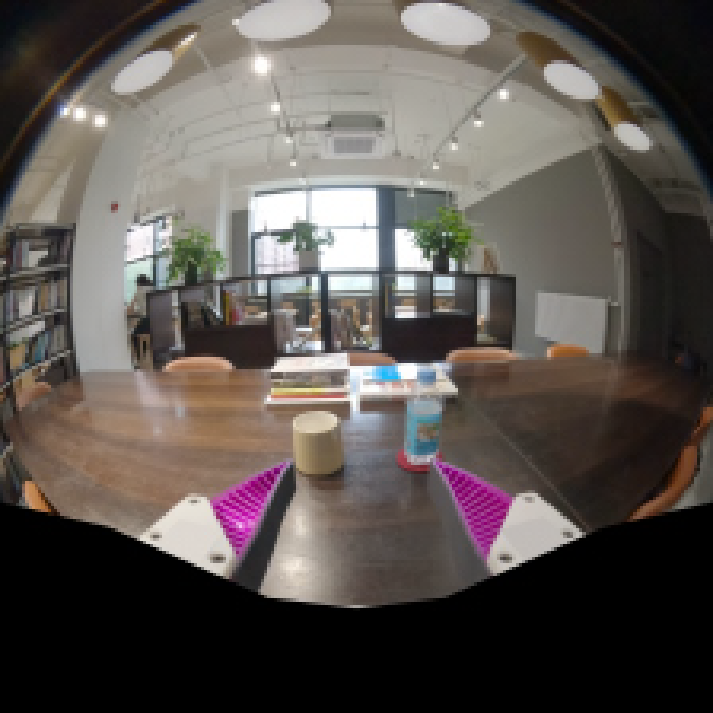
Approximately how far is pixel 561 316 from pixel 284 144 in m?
5.976

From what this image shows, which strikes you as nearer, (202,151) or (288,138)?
(288,138)

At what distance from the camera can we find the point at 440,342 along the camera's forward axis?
200.8 centimetres

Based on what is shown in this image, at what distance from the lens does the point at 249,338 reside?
188.6 centimetres

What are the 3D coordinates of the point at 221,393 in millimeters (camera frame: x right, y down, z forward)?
(-450, 124, 840)

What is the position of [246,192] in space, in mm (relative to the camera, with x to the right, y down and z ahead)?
(-2806, -4136, 5766)

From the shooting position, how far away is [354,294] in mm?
6425

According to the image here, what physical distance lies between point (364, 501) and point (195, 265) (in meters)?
2.138

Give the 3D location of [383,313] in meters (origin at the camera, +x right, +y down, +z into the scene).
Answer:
(0.180, -0.290, 1.897)

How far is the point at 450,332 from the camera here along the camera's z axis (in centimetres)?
199.9

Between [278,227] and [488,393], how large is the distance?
6.781 metres

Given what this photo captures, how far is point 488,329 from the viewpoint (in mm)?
2467

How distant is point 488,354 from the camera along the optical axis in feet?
3.967

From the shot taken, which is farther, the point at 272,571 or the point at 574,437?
the point at 574,437

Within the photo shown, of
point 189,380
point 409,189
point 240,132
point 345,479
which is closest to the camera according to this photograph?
point 345,479

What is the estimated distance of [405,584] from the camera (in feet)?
0.747

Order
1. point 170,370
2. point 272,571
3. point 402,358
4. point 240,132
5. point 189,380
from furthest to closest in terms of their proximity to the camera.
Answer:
1. point 240,132
2. point 402,358
3. point 170,370
4. point 189,380
5. point 272,571

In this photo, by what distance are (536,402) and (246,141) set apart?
6.117 metres

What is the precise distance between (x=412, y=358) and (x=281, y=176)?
586.8 centimetres

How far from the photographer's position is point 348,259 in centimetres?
645.8

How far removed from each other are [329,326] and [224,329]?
2.525 ft

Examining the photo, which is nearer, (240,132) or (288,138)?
(288,138)

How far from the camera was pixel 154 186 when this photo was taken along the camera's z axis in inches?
171.82
